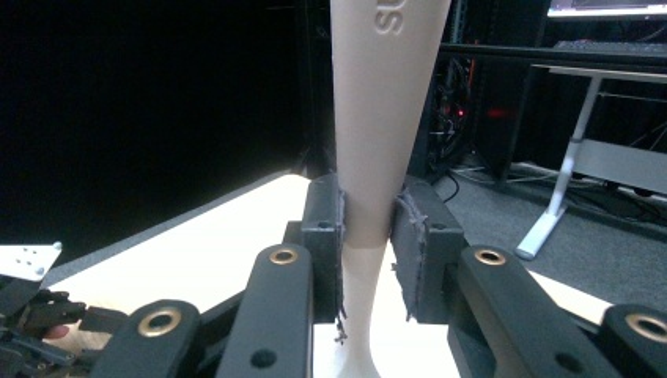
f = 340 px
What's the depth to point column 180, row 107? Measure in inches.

~49.6 in

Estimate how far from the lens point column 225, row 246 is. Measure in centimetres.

~51.7 cm

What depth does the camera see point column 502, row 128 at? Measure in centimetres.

~184.1 cm

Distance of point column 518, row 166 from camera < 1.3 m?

nope

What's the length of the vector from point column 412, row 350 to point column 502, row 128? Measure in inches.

~69.9 in

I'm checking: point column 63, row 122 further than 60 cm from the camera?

yep

